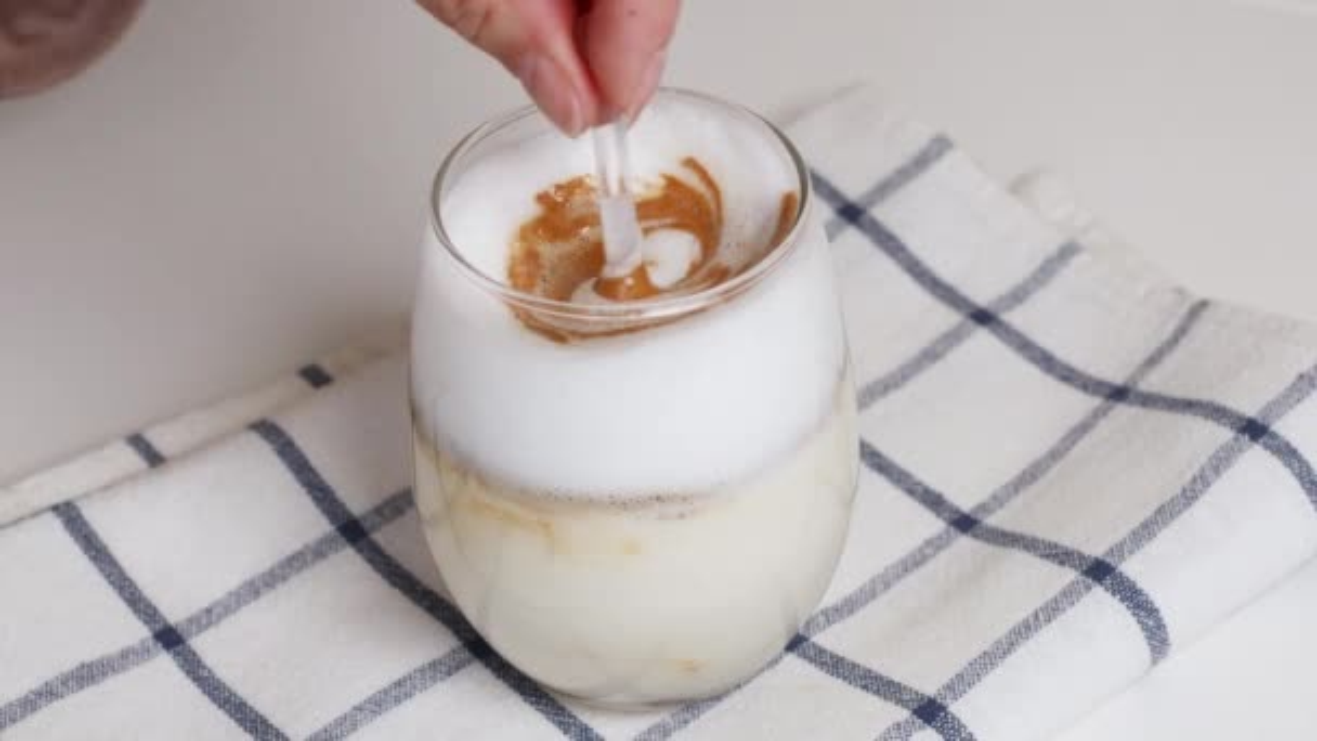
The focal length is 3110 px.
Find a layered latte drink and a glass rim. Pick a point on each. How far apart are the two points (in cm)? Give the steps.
Layered latte drink: at (633, 404), depth ~ 59.8 cm
Glass rim: at (620, 308), depth ~ 59.1 cm
Offset in the image plane ~ 1.8 cm
Depth offset = 59.8 - 59.1 = 0.7 cm
Distance = sqrt(offset in the image plane**2 + depth offset**2) = sqrt(1.8**2 + 0.7**2) = 1.9 cm
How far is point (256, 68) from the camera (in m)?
0.858
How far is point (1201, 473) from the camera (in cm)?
70.1
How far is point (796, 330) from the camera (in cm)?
61.2
